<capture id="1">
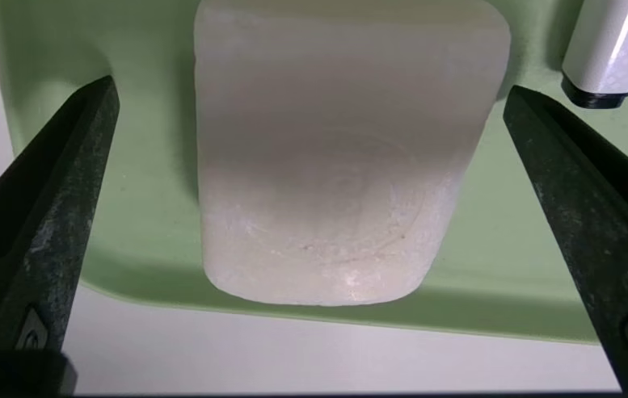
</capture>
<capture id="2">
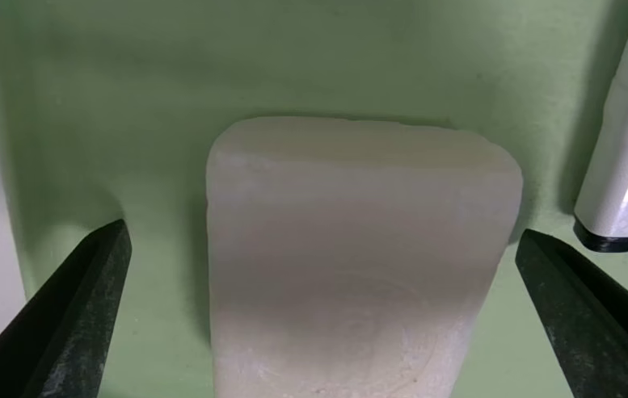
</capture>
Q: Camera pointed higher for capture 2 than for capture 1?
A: yes
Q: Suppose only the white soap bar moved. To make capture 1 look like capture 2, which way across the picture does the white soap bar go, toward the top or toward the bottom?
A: toward the bottom
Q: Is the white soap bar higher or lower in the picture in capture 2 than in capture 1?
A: lower
